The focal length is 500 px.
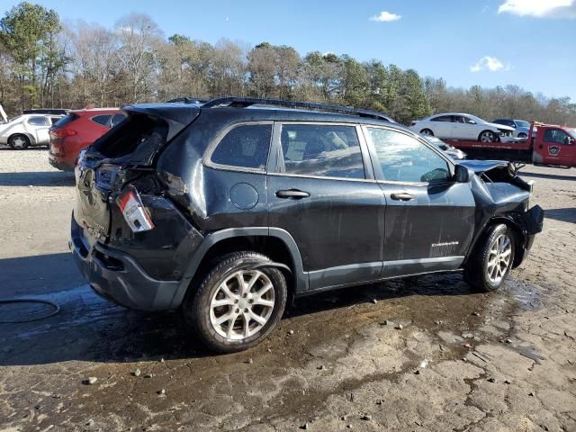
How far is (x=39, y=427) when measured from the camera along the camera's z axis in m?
2.79

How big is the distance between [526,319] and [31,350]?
4.31 meters

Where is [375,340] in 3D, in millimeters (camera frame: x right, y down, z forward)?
(726, 1031, 4098)

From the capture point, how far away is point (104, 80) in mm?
54625

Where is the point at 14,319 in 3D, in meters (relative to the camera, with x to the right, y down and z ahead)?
(-2.30, 0.87, 4.17)

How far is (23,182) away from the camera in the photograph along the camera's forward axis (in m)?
12.0

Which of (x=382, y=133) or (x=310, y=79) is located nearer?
(x=382, y=133)

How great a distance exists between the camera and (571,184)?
56.6 feet

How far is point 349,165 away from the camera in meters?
4.19

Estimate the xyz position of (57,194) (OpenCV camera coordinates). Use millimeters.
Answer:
(-4830, -443, 10367)

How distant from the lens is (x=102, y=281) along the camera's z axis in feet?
11.3

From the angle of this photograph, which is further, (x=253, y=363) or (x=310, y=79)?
(x=310, y=79)

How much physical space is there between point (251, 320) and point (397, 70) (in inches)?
3193

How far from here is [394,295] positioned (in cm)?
519

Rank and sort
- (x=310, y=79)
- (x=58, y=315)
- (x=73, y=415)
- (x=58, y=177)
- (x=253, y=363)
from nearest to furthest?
(x=73, y=415) → (x=253, y=363) → (x=58, y=315) → (x=58, y=177) → (x=310, y=79)

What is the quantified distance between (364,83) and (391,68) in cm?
825

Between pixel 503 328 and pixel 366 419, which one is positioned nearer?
pixel 366 419

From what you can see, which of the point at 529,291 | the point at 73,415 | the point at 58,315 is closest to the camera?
the point at 73,415

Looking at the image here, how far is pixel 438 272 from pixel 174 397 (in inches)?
113

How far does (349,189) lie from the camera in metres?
4.09

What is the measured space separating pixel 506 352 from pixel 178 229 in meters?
2.77

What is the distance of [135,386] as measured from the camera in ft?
10.6

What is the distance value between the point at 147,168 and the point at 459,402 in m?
2.60
